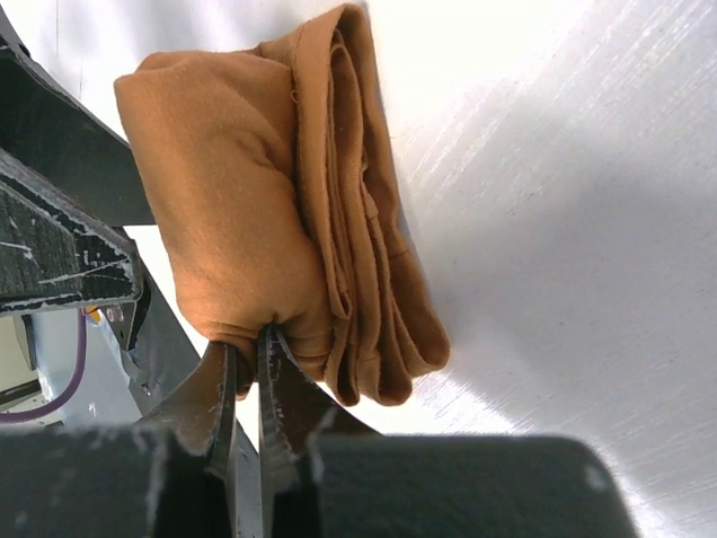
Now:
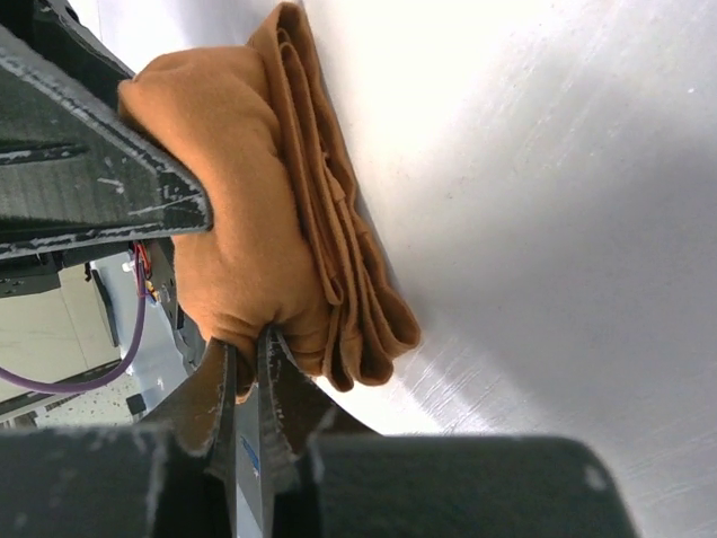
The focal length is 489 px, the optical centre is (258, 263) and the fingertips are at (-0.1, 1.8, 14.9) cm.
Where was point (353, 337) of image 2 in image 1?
[373, 357]
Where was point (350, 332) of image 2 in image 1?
[370, 352]
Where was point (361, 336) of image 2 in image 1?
[380, 356]
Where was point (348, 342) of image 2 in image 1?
[368, 362]
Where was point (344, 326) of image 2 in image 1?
[358, 343]
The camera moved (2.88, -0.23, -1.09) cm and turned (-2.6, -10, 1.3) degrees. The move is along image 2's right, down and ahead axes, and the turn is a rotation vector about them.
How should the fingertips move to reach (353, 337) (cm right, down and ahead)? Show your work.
Match in image 1: (373, 357)
Lens distortion: small
Corrected for the turn = (373, 357) rotated by (2.6, 10, -1.3) degrees = (469, 335)
Parallax in x = 469 - 353 = 116 px
Pixels from centre = 469 - 258 = 211 px
Depth = (focal length * move right - pixels from centre * move ahead) / parallax = (489 * 2.88 - 211 * (-1.09)) / 116 = (1408.32 - (-229.99)) / 116 = 1638.31 / 116 = 14.1 cm
Right of the camera = (x - centre x) * depth / focal length = (353 - 258) * 14.1 / 489 = 2.7 cm
Down from the camera = (y - centre y) * depth / focal length = (337 - 263) * 14.1 / 489 = 2.1 cm
From the fingertips = (right, down, depth) - fingertips = (2.7, 2.1, 14.1) - (-0.1, 1.8, 14.9) = (2.8, 0.3, -0.8) cm
Between the fingers? maybe
